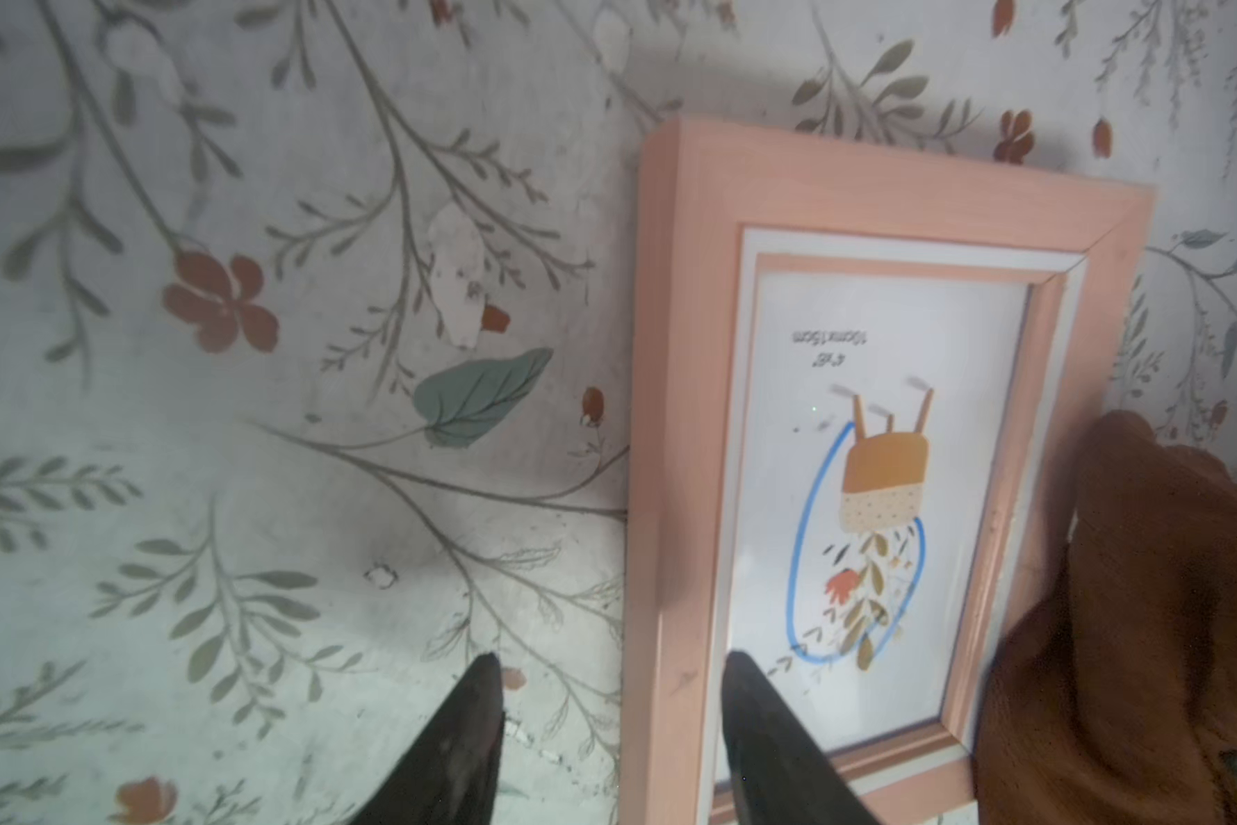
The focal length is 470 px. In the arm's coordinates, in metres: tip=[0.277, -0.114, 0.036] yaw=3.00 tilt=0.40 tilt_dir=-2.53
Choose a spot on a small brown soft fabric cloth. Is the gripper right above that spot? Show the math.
Small brown soft fabric cloth: at (1163, 667)
Spot straight below the gripper: (598, 612)
Error right in the picture ≈ 0.135 m
Error up in the picture ≈ -0.013 m
Picture right, in the arm's axes = (cos(yaw), sin(yaw)) = (cos(3.00), sin(3.00)) = (-0.990, 0.141)
Picture up, in the arm's axes = (-sin(yaw), cos(yaw)) = (-0.141, -0.990)
Move = error right × picture right + error up × picture up = 0.135 × (-0.990, 0.141) + (-0.013) × (-0.141, -0.990) = (-0.132, 0.032) m
New position = tip + move = (0.277, -0.114) + (-0.132, 0.032) = (0.145, -0.082) m
Distance to move = √((-0.132)² + 0.032²) = 0.136 m
Lined up (within 0.02 m)? 0.136 ≥ 0.02, so no
